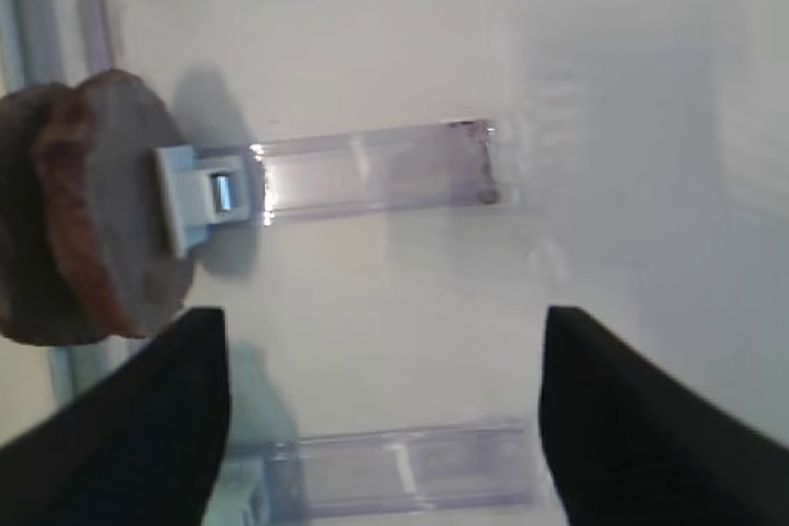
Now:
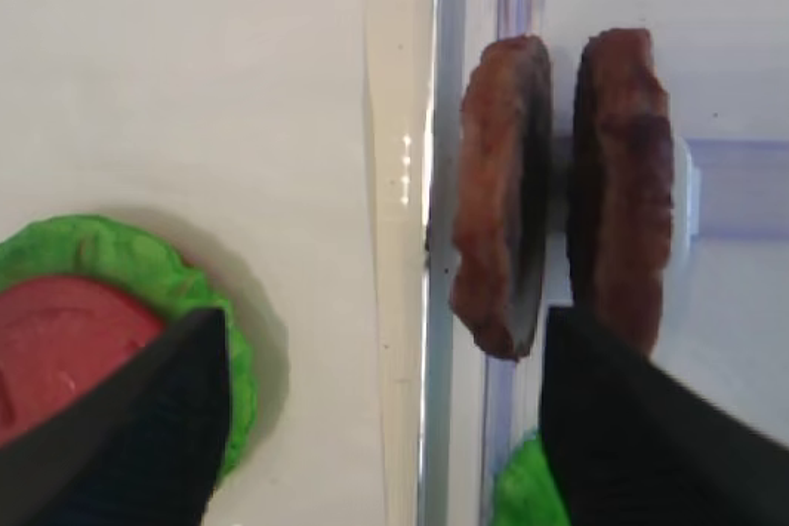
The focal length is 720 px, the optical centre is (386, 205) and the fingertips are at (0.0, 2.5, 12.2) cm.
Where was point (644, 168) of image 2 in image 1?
[55, 182]
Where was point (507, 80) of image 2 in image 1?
out of view
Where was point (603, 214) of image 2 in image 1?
[47, 221]
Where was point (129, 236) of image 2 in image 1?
out of view
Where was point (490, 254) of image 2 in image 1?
out of view
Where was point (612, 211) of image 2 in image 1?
[51, 217]
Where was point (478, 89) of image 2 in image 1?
out of view
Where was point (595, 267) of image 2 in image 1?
[56, 263]
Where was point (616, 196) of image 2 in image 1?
[48, 206]
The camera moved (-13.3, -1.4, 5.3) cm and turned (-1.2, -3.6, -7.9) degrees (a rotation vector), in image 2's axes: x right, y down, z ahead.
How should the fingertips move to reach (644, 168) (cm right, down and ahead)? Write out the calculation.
Same point in image 1: (55, 182)
Lens distortion: small
With the camera's turn undone = (55, 182) rotated by (1.2, 3.6, 7.9) degrees = (115, 127)
Parallax in x = 115 - 644 = -529 px
Pixels from centre = 115 - 386 = -271 px
Depth = (focal length × move right - pixels from centre × move ahead) / parallax = (720 × (-13.3) - (-271) × 5.3) / (-529) = (-9576 - (-1436.3)) / (-529) = -8139.7 / (-529) = 15.4 cm
Right of the camera = (x - centre x) × depth / focal length = (644 - 386) × 15.4 / 720 = 5.5 cm
Down from the camera = (y - centre y) × depth / focal length = (168 - 205) × 15.4 / 720 = -0.8 cm
Offset = (right, down, depth) - fingertips = (5.5, -0.8, 15.4) - (0.0, 2.5, 12.2) = (5.5, -3.3, 3.2) cm
Between the fingers? no
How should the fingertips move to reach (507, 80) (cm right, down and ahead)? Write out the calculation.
Same point in image 1: out of view, so can't triangulate
Estimated depth ≈ 17.5 cm
Right of the camera = (x - centre x) × depth / focal length = (507 - 386) × 17.5 / 720 = 2.9 cm
Down from the camera = (y - centre y) × depth / focal length = (80 - 205) × 17.5 / 720 = -3.0 cm
Offset = (right, down, depth) - fingertips = (2.9, -3.0, 17.5) - (0.0, 2.5, 12.2) = (2.9, -5.5, 5.3) cm
Between the fingers? no
